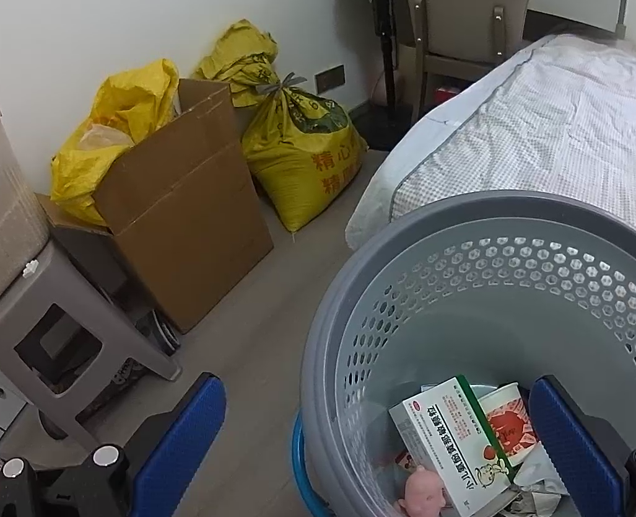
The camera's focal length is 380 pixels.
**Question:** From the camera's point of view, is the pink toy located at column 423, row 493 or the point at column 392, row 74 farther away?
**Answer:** The point at column 392, row 74

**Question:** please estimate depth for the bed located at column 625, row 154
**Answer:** 44.8 cm

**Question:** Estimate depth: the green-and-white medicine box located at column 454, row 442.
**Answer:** 29.0 cm

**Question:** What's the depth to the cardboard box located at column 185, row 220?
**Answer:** 88.0 cm

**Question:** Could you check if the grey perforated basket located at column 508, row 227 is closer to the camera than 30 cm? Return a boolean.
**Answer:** True

